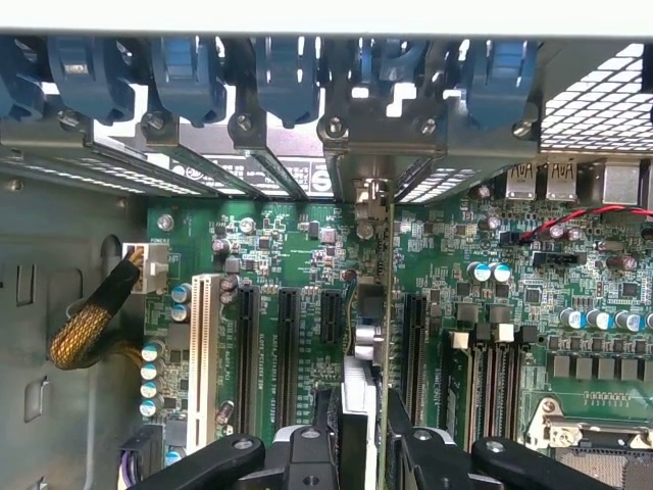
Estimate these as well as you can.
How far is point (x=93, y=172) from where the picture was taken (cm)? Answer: 12.8 centimeters
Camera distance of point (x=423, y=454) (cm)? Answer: 9.6 centimeters
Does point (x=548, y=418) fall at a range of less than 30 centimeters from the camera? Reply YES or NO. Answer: YES
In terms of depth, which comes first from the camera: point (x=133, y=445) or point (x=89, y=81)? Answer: point (x=89, y=81)
